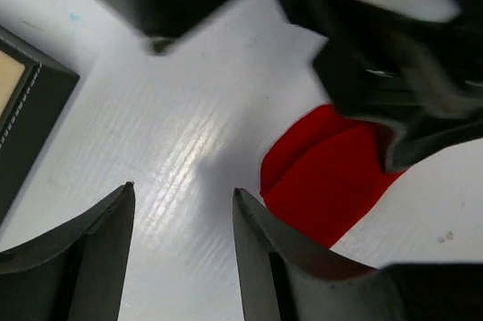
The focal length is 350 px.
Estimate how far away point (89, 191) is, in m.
0.239
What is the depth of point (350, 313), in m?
0.043
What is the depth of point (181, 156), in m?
0.227
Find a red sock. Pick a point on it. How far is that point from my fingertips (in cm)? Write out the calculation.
Where the fingertips would meet: at (182, 194), depth: about 14.9 cm
Red sock: at (323, 179), depth: about 18.7 cm
Forward = object depth - fingertip depth = 18.7 - 14.9 = 3.8 cm
Right of the fingertips: about 7.3 cm
Down from the fingertips: about -0.3 cm
Straight-line distance = sqrt(forward^2 + right^2 + down^2) = sqrt(3.8^2 + 7.3^2 + (-0.3)^2) = 8.2 cm
